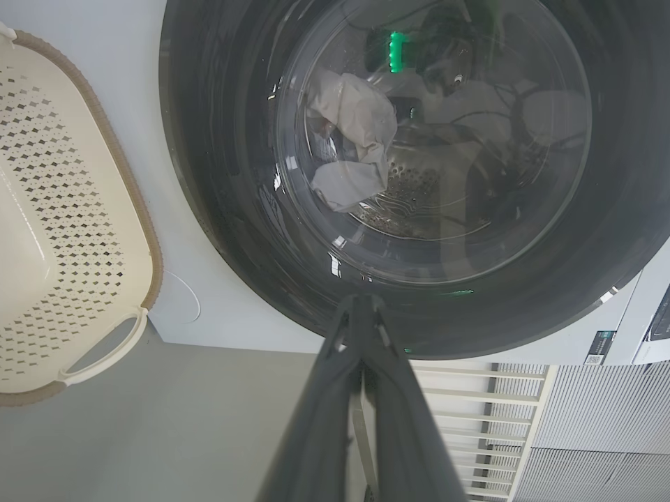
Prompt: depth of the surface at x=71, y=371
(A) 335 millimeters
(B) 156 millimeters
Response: (A) 335 millimeters

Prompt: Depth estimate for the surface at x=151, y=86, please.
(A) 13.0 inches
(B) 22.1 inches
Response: (A) 13.0 inches

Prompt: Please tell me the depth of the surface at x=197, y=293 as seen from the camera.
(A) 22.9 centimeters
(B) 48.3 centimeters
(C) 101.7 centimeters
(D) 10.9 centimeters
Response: (B) 48.3 centimeters

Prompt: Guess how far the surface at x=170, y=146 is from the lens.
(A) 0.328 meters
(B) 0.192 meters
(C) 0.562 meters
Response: (A) 0.328 meters

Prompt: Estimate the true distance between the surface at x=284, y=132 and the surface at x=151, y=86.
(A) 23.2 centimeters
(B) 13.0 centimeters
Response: (B) 13.0 centimeters

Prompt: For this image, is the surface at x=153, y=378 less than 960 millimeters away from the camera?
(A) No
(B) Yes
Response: (B) Yes

